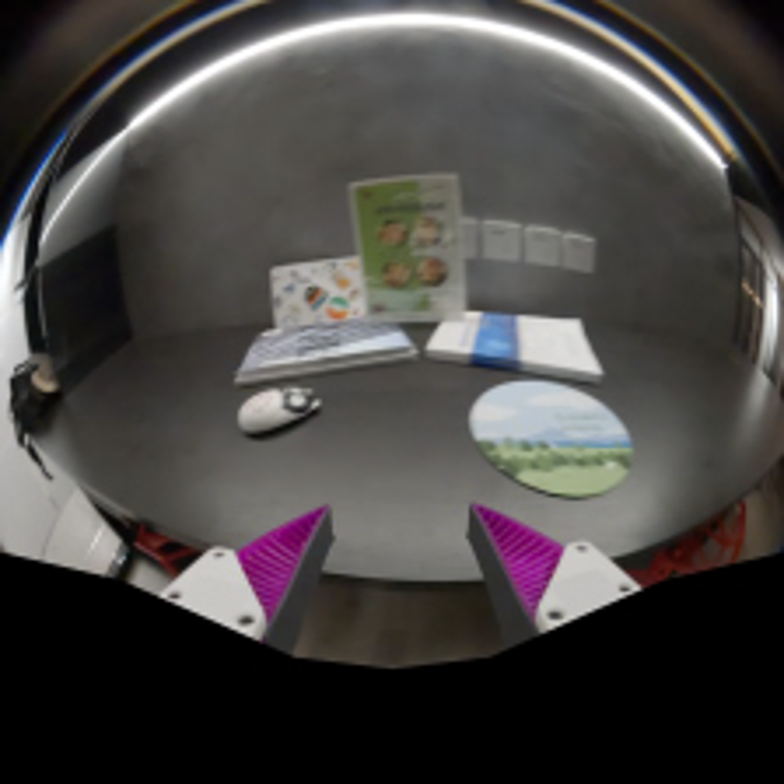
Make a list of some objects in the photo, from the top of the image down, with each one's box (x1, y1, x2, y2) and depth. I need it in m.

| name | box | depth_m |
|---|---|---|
| green menu sign | [350, 175, 466, 322] | 0.550 |
| white wall socket | [462, 217, 480, 259] | 0.594 |
| white wall socket | [483, 220, 522, 262] | 0.595 |
| white wall socket | [525, 228, 564, 266] | 0.587 |
| white wall socket | [564, 234, 595, 273] | 0.579 |
| white patterned card | [270, 256, 368, 329] | 0.656 |
| white paper stack | [427, 312, 602, 382] | 0.503 |
| round landscape mouse pad | [469, 382, 634, 497] | 0.317 |
| white computer mouse | [238, 388, 322, 434] | 0.349 |

